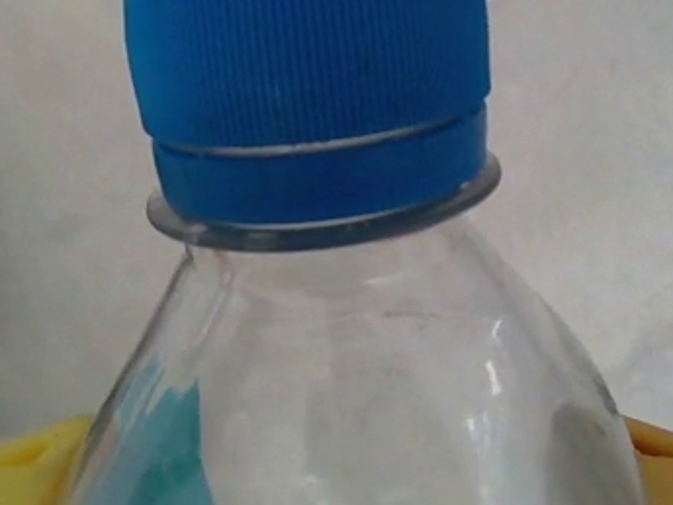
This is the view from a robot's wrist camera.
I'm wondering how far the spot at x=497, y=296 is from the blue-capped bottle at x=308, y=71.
2.8 centimeters
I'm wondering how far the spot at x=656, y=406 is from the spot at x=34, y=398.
29.1 centimeters
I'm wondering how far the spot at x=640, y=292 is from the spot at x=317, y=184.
28.7 centimeters
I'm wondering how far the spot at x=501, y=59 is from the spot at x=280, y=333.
31.8 centimeters
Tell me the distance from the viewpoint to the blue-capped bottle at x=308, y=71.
5.8 centimeters
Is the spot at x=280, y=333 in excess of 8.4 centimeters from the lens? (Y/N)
N
